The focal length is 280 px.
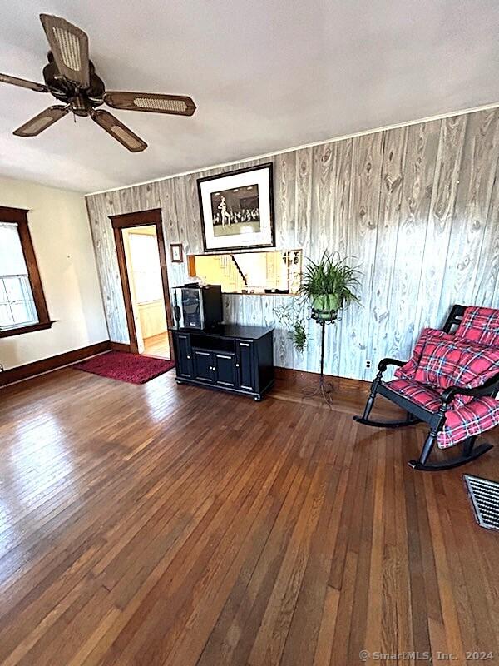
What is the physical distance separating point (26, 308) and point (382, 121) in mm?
4930

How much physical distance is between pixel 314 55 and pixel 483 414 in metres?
2.58

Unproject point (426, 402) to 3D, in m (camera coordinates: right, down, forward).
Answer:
(1.36, 0.53, 2.16)

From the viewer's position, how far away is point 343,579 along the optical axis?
55.2 inches

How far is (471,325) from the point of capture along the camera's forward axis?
239cm

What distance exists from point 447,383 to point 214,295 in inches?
103

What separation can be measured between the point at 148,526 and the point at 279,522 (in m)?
0.80

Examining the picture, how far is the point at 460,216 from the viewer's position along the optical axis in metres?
2.50

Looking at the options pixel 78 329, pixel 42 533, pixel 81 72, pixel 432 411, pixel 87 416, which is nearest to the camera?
pixel 81 72

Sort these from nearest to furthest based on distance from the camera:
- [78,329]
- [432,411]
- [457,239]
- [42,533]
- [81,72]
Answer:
[81,72]
[42,533]
[432,411]
[457,239]
[78,329]

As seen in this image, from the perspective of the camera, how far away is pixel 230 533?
1667 mm

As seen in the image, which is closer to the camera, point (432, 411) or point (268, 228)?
point (432, 411)

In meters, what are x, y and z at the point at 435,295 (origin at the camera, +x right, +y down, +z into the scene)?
(1.79, -0.36, 2.72)

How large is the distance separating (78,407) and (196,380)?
135cm

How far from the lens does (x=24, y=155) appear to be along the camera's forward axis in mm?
2947

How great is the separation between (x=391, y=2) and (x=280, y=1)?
20.4 inches

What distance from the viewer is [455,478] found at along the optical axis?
199 cm

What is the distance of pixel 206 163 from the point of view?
3.36 meters

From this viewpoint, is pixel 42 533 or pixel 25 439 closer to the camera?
pixel 42 533

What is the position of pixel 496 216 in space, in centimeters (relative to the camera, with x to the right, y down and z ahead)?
(210, -98, 239)

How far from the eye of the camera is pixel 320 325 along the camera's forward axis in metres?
3.29

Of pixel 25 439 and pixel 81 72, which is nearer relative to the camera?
pixel 81 72

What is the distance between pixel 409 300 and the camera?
2.84 meters
